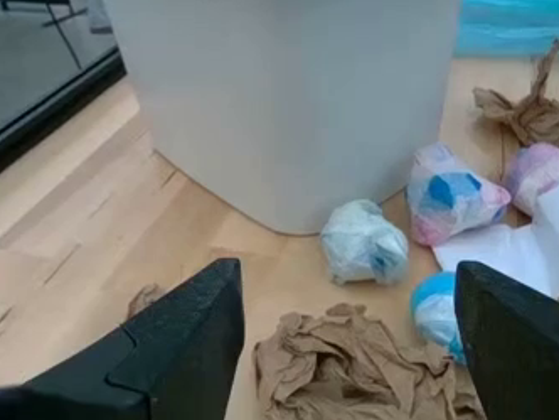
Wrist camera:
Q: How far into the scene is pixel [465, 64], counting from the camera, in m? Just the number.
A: 0.468
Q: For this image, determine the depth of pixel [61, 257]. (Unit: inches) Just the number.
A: 13.0
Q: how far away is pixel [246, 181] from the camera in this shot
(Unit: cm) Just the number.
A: 31.9
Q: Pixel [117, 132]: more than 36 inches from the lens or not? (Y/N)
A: N
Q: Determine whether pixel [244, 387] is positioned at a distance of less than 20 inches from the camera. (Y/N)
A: Y
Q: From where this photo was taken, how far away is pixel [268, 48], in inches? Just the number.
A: 9.6
